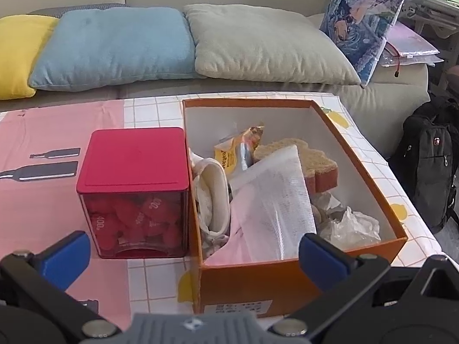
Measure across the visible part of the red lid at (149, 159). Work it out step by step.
Physical size ≈ 11.7 cm
Edge pixels: (83, 162), (187, 158)
Apparent size = √((187 - 83)² + (162 - 158)²) = 104 px
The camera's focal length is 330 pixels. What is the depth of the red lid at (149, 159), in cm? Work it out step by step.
Depth = focal length × physical size / apparent size = 330 × 11.7 / 104 = 37.1 cm
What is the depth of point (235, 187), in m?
0.38
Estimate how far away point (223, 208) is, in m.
0.36
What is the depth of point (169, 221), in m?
0.36
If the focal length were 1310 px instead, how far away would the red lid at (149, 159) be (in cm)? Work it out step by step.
Depth = focal length × physical size / apparent size = 1310 × 11.7 / 104 = 147.4 cm
